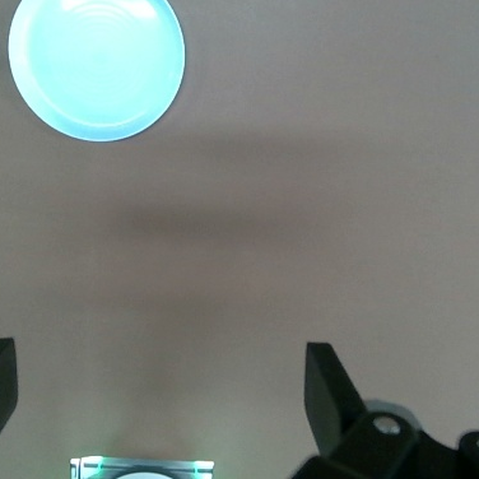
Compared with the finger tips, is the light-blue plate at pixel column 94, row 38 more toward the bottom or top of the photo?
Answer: top
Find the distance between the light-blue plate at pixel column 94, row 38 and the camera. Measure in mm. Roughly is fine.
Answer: ~531 mm
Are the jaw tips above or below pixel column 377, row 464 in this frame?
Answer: above
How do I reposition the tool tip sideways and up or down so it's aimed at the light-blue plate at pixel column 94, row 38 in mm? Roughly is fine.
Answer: 97 mm to the left / 163 mm up
